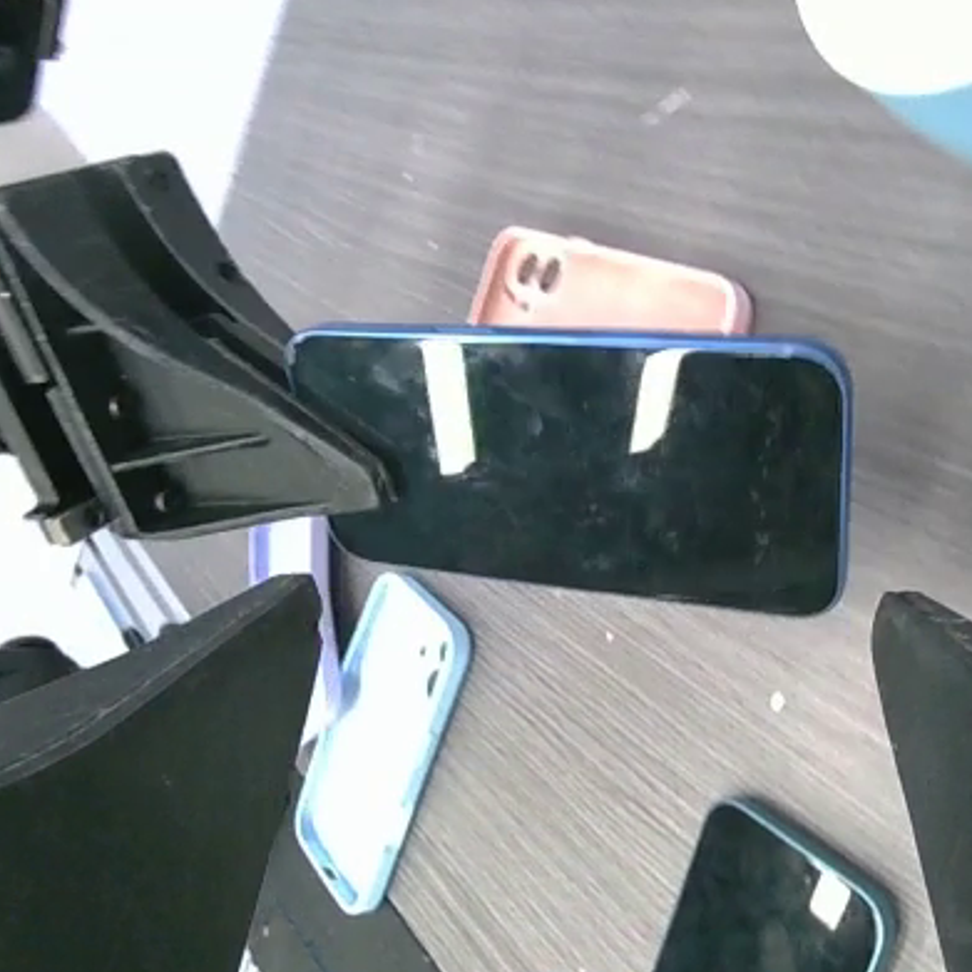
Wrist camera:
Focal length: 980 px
How far are the fingers' ends from the blue-edged smartphone near (403, 664) (centimeters)? Reply in plain English. 33.1cm from the fingertips.
Measure the sideways offset of the phone near (769, 970) from the jaws. Give it in centimeters. Reply in plain English. 5.1cm to the right.
